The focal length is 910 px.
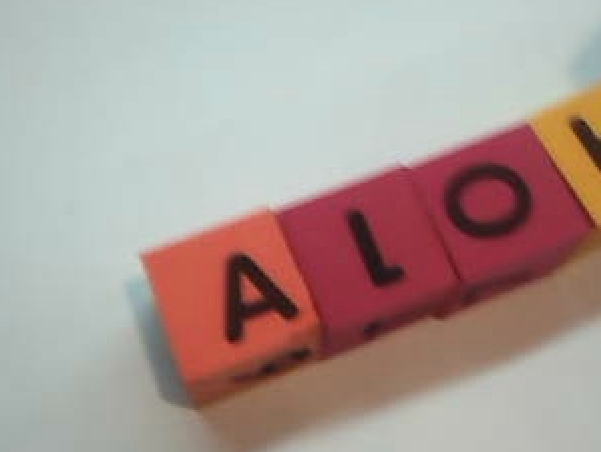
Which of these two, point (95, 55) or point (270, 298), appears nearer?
point (270, 298)

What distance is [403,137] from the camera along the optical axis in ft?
1.279

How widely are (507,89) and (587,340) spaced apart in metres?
0.113

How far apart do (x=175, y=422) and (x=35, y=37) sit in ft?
0.605

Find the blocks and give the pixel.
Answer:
[489, 209]

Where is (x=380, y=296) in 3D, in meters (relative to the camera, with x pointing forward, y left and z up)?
(0.313, -0.027, -0.024)

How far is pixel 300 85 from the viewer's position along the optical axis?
0.398 metres

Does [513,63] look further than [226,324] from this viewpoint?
Yes

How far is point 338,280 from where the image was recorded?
0.315m

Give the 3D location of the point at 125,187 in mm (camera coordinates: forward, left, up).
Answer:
(380, 73, 16)

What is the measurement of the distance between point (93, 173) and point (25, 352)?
0.259 ft

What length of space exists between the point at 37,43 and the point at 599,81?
249 millimetres

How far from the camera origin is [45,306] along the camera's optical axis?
0.362 meters

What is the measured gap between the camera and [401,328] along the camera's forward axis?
14.04 inches

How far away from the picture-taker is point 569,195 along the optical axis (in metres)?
0.326

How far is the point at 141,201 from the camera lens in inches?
14.89

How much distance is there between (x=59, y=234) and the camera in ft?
1.224

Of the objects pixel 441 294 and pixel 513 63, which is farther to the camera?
pixel 513 63
